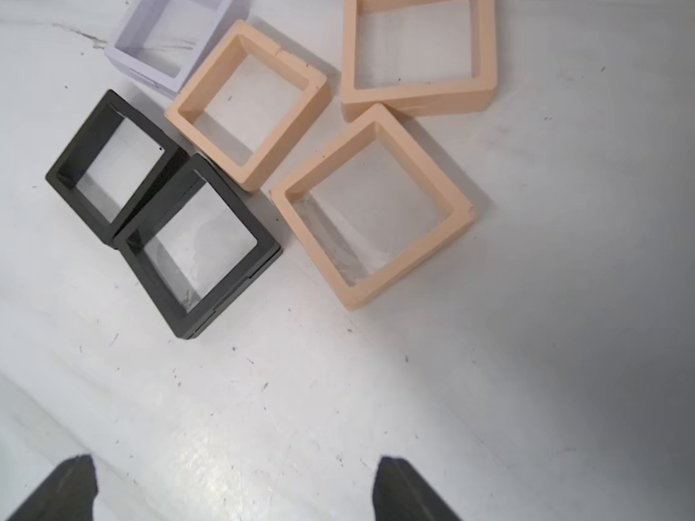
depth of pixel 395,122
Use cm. About 21.1 cm.
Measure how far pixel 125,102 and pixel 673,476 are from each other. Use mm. Roughly 306 mm.
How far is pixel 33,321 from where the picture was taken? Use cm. Depth: 22.7 cm.
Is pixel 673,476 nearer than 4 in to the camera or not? no
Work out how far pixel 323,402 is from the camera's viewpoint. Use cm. I'd estimate 21.0 cm.
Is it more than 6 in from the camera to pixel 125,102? yes
